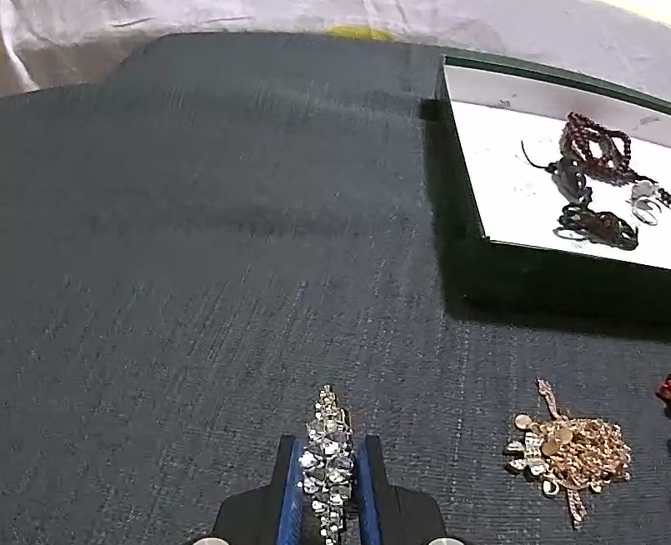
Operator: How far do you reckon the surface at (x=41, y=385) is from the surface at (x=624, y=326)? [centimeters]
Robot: 24.7 centimeters
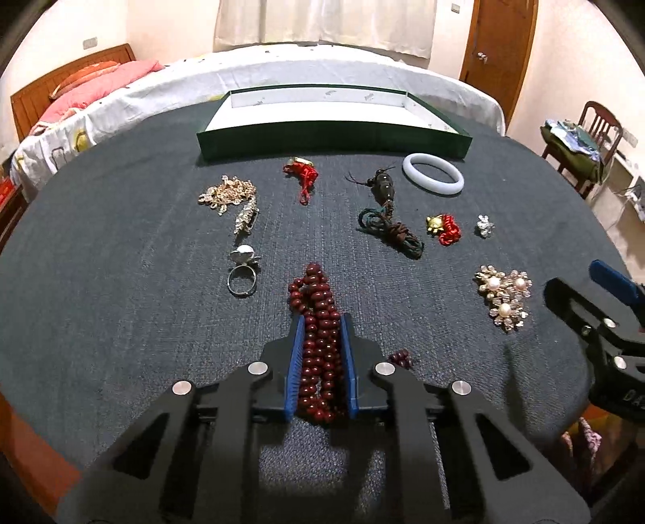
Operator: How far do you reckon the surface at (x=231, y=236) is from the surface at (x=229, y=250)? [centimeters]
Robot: 1.3 centimeters
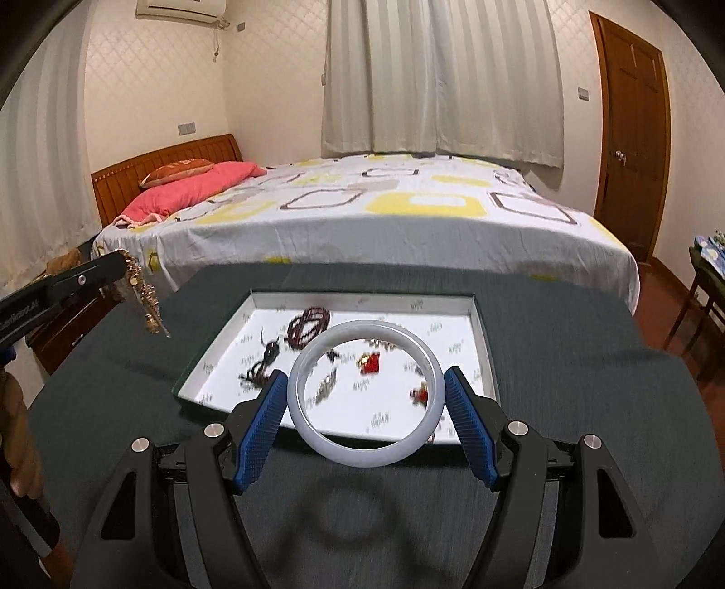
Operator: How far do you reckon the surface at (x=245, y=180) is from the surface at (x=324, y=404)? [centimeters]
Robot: 158.6 centimeters
